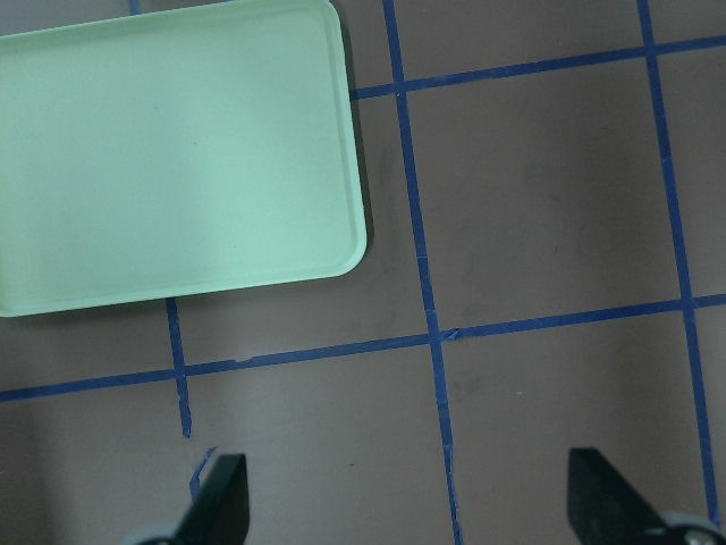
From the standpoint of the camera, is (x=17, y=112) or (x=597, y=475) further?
(x=17, y=112)

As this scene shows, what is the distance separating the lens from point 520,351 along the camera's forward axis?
49.6 cm

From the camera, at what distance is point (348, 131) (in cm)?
49.7

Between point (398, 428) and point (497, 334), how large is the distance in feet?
0.42

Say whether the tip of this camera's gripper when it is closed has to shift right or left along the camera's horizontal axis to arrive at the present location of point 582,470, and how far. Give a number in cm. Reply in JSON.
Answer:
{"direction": "right", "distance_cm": 4.4}

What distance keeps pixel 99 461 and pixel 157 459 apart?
57mm

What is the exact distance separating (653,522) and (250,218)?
43.8 cm

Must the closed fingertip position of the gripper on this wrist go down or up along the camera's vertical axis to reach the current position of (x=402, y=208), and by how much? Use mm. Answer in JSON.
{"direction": "up", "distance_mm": 120}

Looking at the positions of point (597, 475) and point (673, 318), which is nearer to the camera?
point (597, 475)

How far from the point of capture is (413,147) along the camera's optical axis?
498mm

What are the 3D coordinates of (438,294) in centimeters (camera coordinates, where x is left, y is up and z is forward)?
(-7.0, -1.9, 49.8)

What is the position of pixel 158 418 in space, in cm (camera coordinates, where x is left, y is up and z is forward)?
(19.8, -13.8, 50.5)

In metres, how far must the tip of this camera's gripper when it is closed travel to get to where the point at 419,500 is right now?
0.37

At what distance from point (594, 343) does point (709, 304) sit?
0.369 feet

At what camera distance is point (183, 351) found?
504 mm

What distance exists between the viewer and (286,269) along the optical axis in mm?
500

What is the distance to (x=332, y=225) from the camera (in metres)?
0.50

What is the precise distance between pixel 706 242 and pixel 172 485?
1.818 feet

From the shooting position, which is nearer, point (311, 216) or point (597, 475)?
point (597, 475)

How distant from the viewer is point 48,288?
19.93 inches

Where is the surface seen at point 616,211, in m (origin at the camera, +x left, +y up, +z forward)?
(-0.236, 0.059, 0.493)

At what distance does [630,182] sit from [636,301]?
4.40 inches

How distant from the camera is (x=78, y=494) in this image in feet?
1.66

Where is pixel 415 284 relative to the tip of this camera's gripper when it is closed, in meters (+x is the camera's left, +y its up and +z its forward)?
(-0.036, 0.048, 0.338)

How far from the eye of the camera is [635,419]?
493 millimetres
